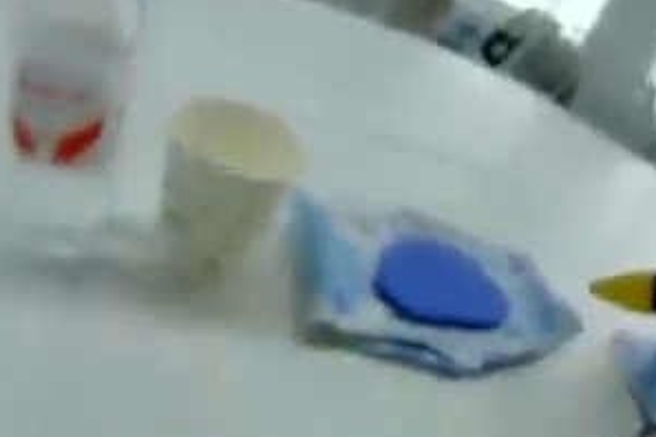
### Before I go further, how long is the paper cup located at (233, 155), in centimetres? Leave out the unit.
7.9

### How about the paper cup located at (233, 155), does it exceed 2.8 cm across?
Yes.

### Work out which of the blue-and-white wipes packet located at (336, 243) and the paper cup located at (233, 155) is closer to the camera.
paper cup

